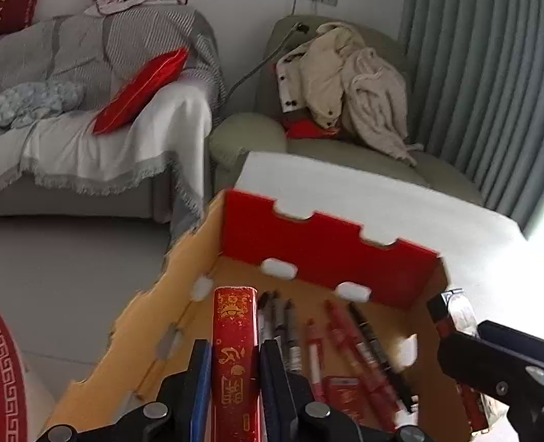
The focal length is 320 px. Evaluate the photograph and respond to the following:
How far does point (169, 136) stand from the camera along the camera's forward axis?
86.7 cm

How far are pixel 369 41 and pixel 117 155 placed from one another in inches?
47.06

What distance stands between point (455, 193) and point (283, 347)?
921 millimetres

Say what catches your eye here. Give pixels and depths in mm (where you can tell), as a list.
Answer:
- sofa (63, 126): 897 mm
- curtain (499, 49)
- open cardboard box (324, 239): 312 mm
- red lighter (235, 373): 100 mm

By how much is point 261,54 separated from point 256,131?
2.817 feet

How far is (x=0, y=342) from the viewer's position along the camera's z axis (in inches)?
13.93

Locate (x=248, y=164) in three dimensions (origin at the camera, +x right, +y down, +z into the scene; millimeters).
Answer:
(-43, -109, 600)

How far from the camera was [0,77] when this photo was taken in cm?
107.5

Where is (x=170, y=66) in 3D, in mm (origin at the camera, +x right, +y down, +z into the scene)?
(-301, -503, 880)

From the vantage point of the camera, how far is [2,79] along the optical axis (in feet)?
3.549

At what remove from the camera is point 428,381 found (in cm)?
22.2

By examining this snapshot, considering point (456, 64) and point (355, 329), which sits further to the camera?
point (456, 64)

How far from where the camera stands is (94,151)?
0.868m

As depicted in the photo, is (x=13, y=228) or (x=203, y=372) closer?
(x=203, y=372)

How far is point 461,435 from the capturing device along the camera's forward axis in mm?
144

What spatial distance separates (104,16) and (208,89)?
2.593 ft

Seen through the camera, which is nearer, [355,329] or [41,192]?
[355,329]

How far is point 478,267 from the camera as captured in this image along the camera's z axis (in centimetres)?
45.5
